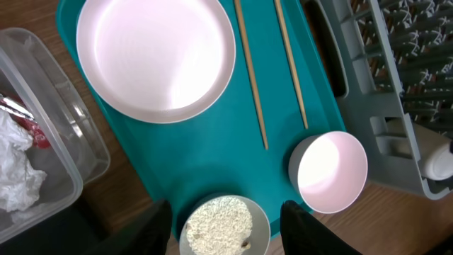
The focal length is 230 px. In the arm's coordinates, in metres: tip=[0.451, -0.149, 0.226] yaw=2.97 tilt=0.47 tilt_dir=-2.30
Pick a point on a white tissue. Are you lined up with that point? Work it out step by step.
White tissue: pixel (21, 179)
Where the gripper would land: (182, 142)
Offset right in the image ≈ -0.177 m
Offset up in the image ≈ -0.035 m
Image right, in the arm's axes = (cos(yaw), sin(yaw)) = (cos(2.97), sin(2.97)) = (-0.985, 0.171)
Image up, in the arm's axes = (-sin(yaw), cos(yaw)) = (-0.171, -0.985)
Move = offset right × image right + offset up × image up = -0.177 × (-0.985, 0.171) + (-0.035) × (-0.171, -0.985) = (0.180, 0.004) m
Target = tip + move = (0.451, -0.149) + (0.180, 0.004) = (0.631, -0.145) m
Length of the move = √(0.180² + 0.004²) = 0.180 m
Lined up (within 0.02 m)? 0.180 ≥ 0.02, so no
